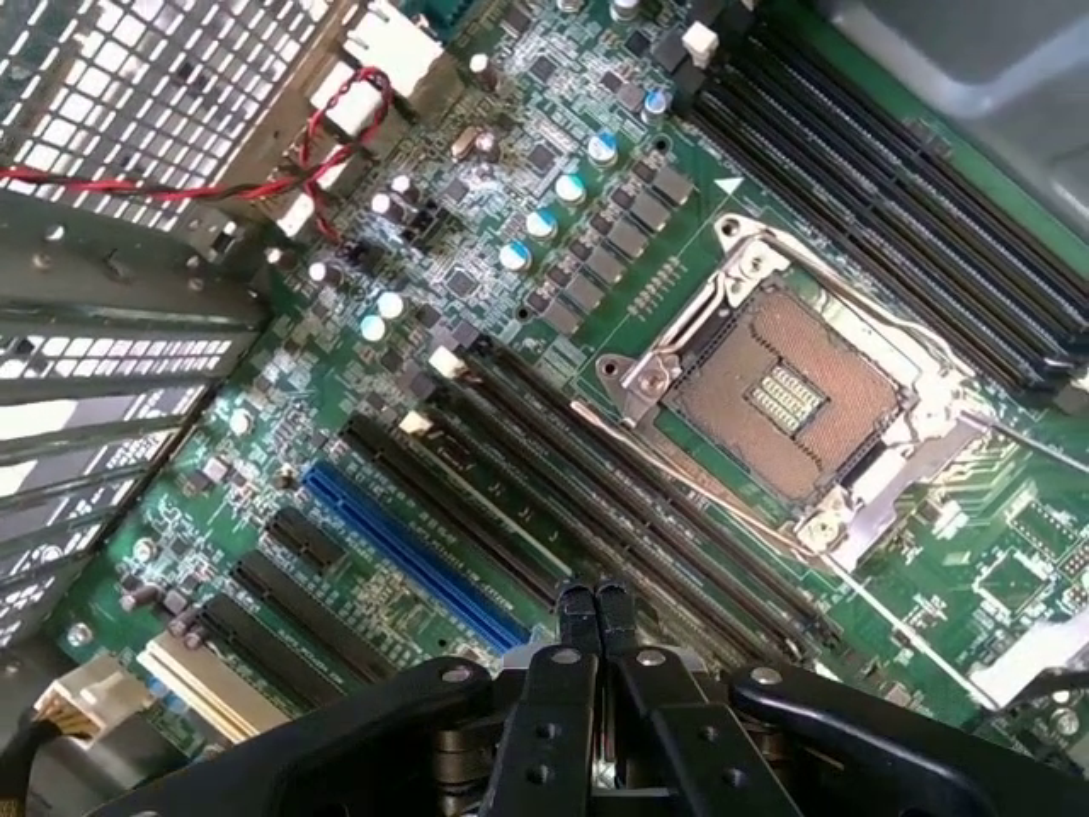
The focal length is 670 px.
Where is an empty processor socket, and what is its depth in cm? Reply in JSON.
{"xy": [792, 400], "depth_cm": 20.6}
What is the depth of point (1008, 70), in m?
0.167
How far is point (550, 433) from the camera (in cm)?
21.0
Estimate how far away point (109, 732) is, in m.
0.230
